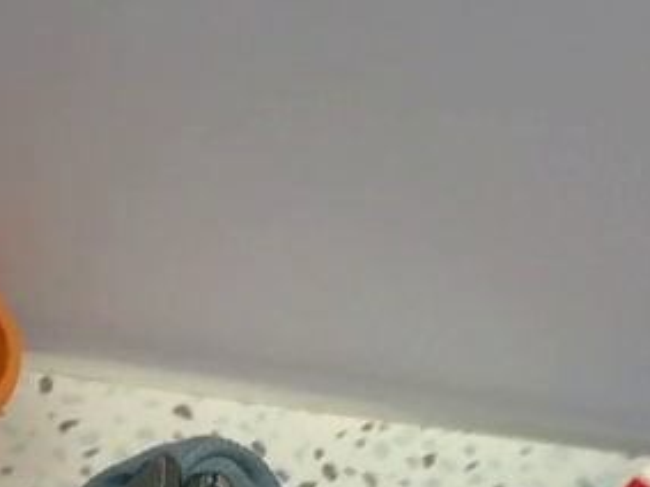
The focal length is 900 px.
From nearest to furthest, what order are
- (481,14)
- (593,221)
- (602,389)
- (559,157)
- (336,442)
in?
(481,14) < (559,157) < (593,221) < (336,442) < (602,389)

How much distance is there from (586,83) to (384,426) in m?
0.38

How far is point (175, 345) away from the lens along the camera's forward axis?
0.84 metres

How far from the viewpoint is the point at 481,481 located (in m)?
0.88

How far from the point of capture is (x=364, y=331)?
33.90 inches

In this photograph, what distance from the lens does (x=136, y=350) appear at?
0.83 metres

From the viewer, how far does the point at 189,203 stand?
28.85 inches

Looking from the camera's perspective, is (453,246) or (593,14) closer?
(593,14)

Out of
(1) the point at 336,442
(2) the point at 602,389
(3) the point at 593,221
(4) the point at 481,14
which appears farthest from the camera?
(2) the point at 602,389

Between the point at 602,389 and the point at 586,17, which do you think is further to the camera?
the point at 602,389

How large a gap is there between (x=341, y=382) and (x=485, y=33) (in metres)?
0.39

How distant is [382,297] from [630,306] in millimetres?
242

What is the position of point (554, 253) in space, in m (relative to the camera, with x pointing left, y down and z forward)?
(-0.201, 0.011, 0.819)

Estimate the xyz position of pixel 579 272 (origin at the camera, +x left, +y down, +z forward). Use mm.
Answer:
(-229, 28, 839)

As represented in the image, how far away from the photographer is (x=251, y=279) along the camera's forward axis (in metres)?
0.80

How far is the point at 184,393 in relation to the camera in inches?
32.64

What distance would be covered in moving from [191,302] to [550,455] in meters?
0.42

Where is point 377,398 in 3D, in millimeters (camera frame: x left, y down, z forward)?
(-53, 159, 913)

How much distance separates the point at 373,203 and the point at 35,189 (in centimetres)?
27.5

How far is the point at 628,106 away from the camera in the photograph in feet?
2.36

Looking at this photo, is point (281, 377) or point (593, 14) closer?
point (593, 14)

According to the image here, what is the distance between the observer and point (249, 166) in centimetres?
71.5

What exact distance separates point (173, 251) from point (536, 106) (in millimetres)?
313
